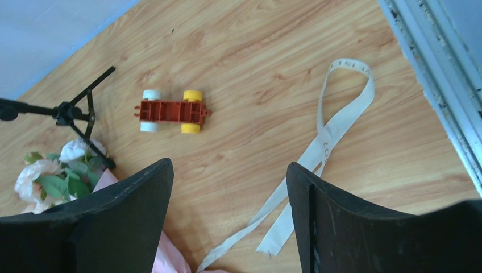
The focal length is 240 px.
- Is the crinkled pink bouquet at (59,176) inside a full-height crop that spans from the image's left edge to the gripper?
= yes
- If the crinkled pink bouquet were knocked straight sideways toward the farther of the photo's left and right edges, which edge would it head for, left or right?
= right
